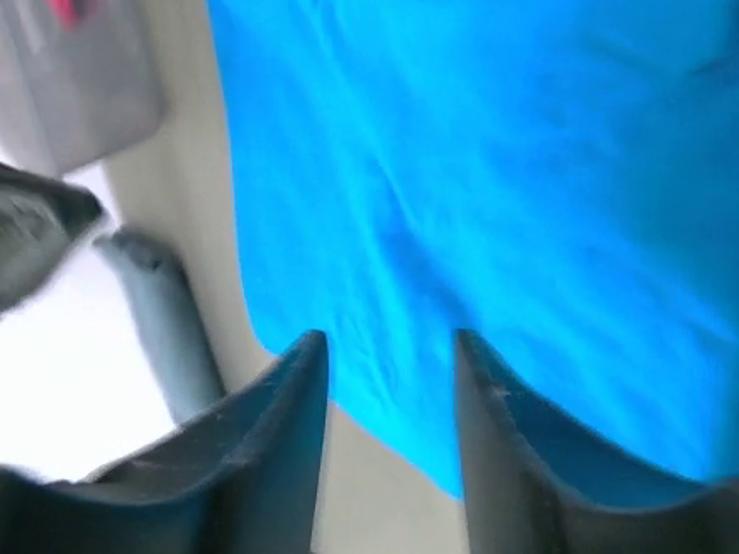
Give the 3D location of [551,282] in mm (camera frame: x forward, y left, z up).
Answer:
(179, -50, -1)

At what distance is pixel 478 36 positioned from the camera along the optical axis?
166mm

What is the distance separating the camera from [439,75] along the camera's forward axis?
0.182 m

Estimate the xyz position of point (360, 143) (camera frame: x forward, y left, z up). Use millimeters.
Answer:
(224, 3, 45)

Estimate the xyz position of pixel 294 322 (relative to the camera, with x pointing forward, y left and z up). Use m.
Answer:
(0.316, 0.035, -0.021)

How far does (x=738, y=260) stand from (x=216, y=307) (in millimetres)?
465

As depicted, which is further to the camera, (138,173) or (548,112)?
(138,173)

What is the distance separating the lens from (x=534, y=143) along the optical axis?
167 millimetres

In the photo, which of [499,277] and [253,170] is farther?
[253,170]

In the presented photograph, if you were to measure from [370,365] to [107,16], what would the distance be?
0.328 metres

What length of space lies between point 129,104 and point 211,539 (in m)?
0.454

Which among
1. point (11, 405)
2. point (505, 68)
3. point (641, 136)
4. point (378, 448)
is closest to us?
point (641, 136)

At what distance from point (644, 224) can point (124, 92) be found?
1.304 feet

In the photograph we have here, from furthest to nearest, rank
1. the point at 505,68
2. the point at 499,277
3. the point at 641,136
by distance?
the point at 499,277
the point at 505,68
the point at 641,136

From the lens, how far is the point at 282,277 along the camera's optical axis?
1.021ft

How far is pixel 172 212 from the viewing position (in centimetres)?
56.2

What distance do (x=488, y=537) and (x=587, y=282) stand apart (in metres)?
0.102

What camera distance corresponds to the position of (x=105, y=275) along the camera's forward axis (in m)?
0.846

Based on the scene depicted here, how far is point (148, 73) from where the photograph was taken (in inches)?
18.03

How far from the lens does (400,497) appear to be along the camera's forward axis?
37.0 centimetres

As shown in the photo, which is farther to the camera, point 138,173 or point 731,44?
point 138,173

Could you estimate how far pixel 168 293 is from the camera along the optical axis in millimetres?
592

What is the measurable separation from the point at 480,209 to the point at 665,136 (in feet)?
0.203
